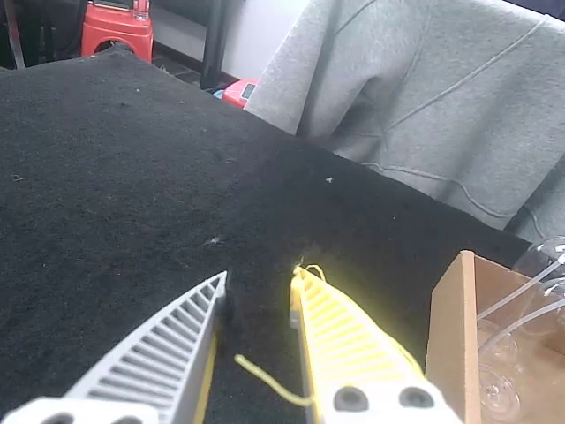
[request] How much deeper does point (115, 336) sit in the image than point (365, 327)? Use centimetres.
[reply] 13.8
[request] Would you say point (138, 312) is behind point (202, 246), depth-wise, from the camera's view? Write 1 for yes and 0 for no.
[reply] 0
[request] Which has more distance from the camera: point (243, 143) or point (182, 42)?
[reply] point (182, 42)
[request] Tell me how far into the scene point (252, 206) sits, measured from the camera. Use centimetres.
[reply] 37.6
